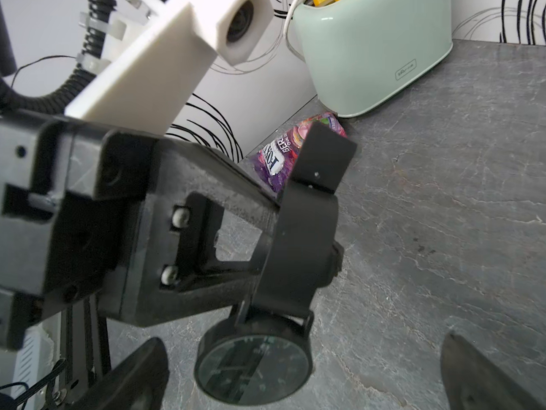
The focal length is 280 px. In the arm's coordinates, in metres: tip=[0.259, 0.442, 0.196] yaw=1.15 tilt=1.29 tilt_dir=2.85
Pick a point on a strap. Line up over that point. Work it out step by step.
Strap: pixel (302, 238)
Where the gripper would land: (307, 349)
Error right in the picture ≈ 0.009 m
Error up in the picture ≈ 0.024 m
Picture right, in the arm's axes = (cos(yaw), sin(yaw)) = (cos(1.15), sin(1.15)) = (0.408, 0.913)
Picture up, in the arm's axes = (-sin(yaw), cos(yaw)) = (-0.913, 0.408)
Move = error right × picture right + error up × picture up = 0.009 × (0.408, 0.913) + 0.024 × (-0.913, 0.408) = (-0.018, 0.018) m
New position = tip + move = (0.259, 0.442) + (-0.018, 0.018) = (0.241, 0.460) m
Distance to move = √((-0.018)² + 0.018²) = 0.025 m
Already lined up (within 0.02 m)? 0.025 ≥ 0.02, so no
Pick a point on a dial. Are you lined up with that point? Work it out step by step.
Dial: pixel (253, 367)
Where the gripper would land: (307, 349)
Error right in the picture ≈ -0.019 m
Error up in the picture ≈ -0.004 m
Picture right, in the arm's axes = (cos(yaw), sin(yaw)) = (cos(1.15), sin(1.15)) = (0.408, 0.913)
Picture up, in the arm's axes = (-sin(yaw), cos(yaw)) = (-0.913, 0.408)
Move = error right × picture right + error up × picture up = -0.019 × (0.408, 0.913) + (-0.004) × (-0.913, 0.408) = (-0.004, -0.019) m
New position = tip + move = (0.259, 0.442) + (-0.004, -0.019) = (0.255, 0.423) m
Distance to move = √((-0.004)² + (-0.019)²) = 0.019 m
Lined up (within 0.02 m)? 0.019 < 0.02, so yes
